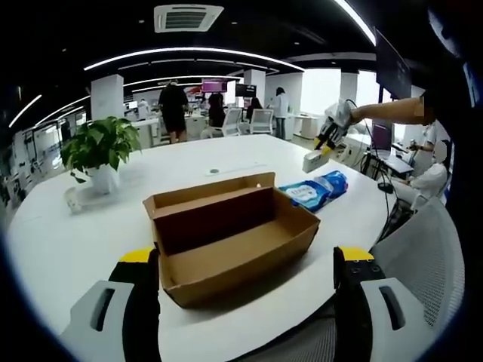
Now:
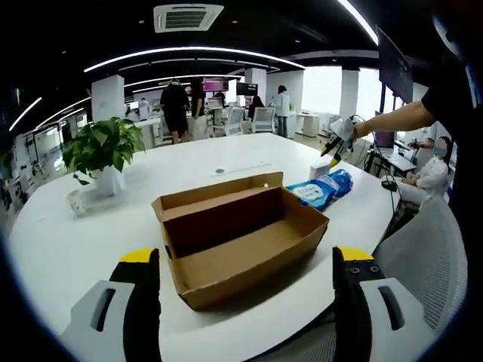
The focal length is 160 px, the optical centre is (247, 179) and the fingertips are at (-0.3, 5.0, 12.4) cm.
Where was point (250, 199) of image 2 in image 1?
[241, 199]
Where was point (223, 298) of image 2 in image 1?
[212, 295]
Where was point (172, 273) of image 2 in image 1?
[160, 269]
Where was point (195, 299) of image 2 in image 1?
[181, 295]
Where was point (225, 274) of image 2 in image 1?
[213, 271]
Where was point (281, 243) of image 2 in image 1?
[271, 242]
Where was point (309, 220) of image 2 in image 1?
[299, 221]
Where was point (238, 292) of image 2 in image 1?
[226, 289]
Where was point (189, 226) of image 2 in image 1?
[180, 224]
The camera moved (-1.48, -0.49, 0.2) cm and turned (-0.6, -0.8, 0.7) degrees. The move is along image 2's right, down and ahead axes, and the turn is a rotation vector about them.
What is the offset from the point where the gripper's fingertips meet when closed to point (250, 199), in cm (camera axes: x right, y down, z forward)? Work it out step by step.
Same point in image 1: (241, 199)
Lens distortion: small
With the camera's turn undone = (241, 199) rotated by (0.6, 0.8, -0.7) degrees = (243, 197)
Shift in x = 243 − 250 = -7 px, too small to triangulate
Estimated depth ≈ 35.3 cm
Right of the camera ≈ 0.8 cm
Down from the camera ≈ 4.5 cm
From the fingertips = (right, down, depth) − fingertips = (0.8, 4.5, 35.3) − (-0.3, 5.0, 12.4) = (1.1, -0.5, 22.9) cm
Between the fingers? no
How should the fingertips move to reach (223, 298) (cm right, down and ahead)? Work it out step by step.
Same point in image 1: (212, 295)
Lens distortion: too large to triangulate
Estimated depth ≈ 20.4 cm
Right of the camera ≈ -3.9 cm
Down from the camera ≈ 19.3 cm
From the fingertips = (right, down, depth) − fingertips = (-3.9, 19.3, 20.4) − (-0.3, 5.0, 12.4) = (-3.6, 14.3, 8.0) cm
Between the fingers? no
